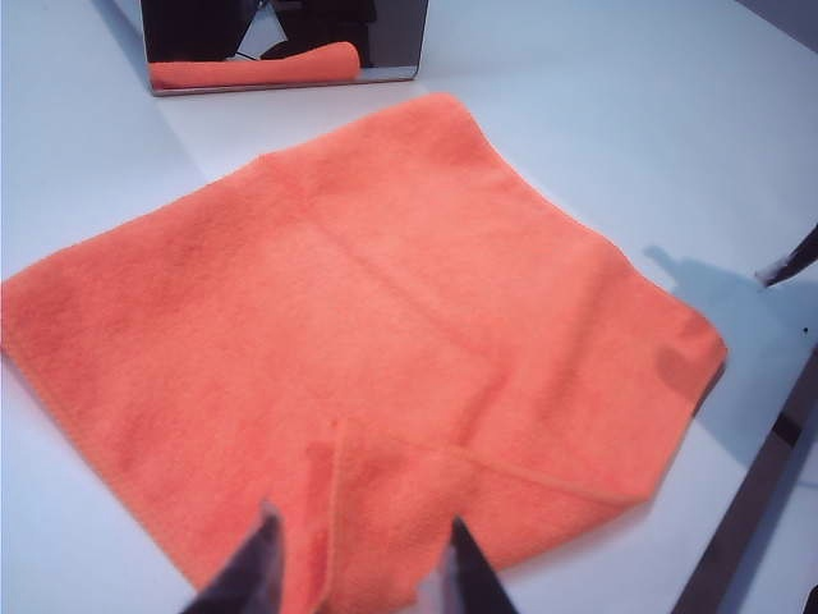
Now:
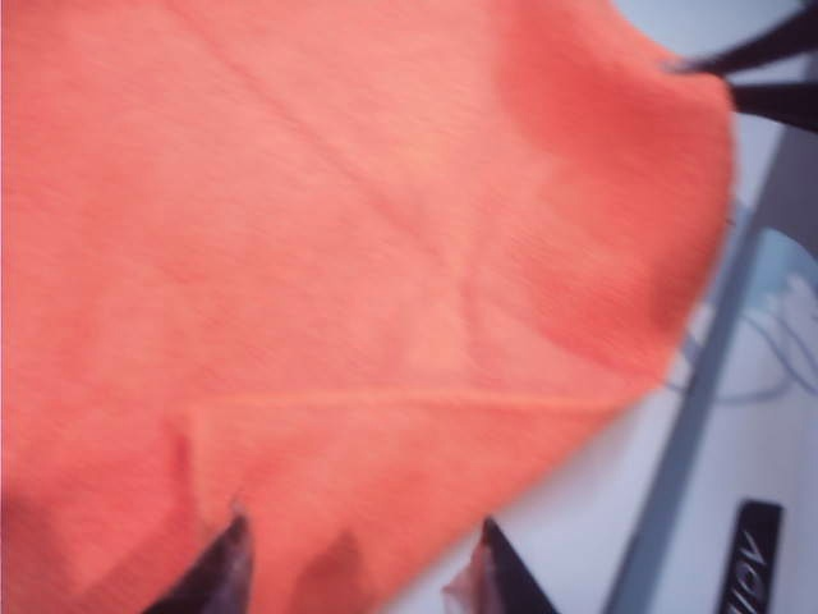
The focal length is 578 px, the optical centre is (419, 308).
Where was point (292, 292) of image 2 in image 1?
[389, 403]
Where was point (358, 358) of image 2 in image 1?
[436, 448]
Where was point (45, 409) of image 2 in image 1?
[240, 476]
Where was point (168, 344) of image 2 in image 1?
[309, 438]
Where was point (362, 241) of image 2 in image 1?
[440, 365]
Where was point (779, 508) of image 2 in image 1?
out of view
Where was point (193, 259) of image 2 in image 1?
[326, 383]
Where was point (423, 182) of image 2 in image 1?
[488, 320]
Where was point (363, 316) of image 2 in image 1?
[440, 418]
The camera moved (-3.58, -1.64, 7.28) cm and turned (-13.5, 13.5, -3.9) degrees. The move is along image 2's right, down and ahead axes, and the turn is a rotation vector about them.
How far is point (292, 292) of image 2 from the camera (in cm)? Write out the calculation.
Match in image 1: (389, 403)
Lens distortion: small
Without the rotation = (389, 403) rotated by (13.5, -13.5, 3.9) degrees = (247, 259)
Shift in x = 247 - 292 = -45 px
Pixels from centre = 247 - 419 = -172 px
Depth = (focal length * move right - pixels from centre * move ahead) / shift = (578 * (-3.58) - (-172) * 7.28) / (-45) = (-2069.24 - (-1252.16)) / (-45) = -817.08 / (-45) = 18.2 cm
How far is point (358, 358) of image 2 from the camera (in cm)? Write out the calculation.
Match in image 1: (436, 448)
Lens distortion: small
Without the rotation = (436, 448) rotated by (13.5, -13.5, 3.9) degrees = (294, 306)
Shift in x = 294 - 358 = -64 px
Pixels from centre = 294 - 419 = -125 px
Depth = (focal length * move right - pixels from centre * move ahead) / shift = (578 * (-3.58) - (-125) * 7.28) / (-64) = (-2069.24 - (-910)) / (-64) = -1159.24 / (-64) = 18.1 cm
